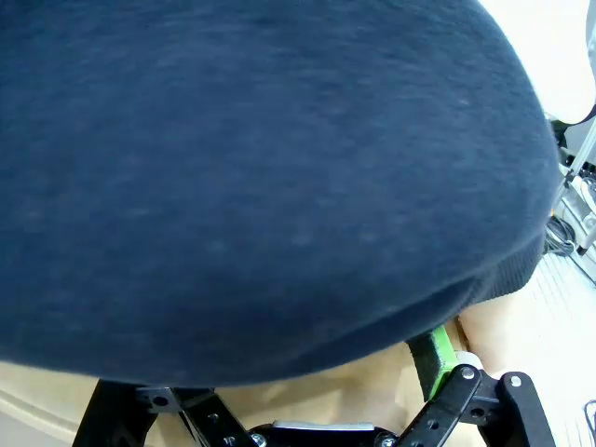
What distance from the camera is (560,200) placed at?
0.750m

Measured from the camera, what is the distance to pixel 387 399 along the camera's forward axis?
0.778ft

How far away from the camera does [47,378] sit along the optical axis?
198 mm

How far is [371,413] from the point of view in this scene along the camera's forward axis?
22.7 centimetres

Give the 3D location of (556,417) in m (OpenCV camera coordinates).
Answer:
(0.385, 0.283, 0.337)

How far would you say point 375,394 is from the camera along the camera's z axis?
240 mm

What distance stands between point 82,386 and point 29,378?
5.3 cm

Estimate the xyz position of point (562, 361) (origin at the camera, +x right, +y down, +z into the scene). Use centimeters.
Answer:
(44.6, 22.6, 41.4)

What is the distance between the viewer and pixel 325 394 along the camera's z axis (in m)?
0.238

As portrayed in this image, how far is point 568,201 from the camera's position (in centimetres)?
73.3

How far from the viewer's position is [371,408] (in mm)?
231

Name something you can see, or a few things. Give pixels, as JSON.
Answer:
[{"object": "sleeve", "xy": [280, 186]}]

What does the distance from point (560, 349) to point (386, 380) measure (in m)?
0.433
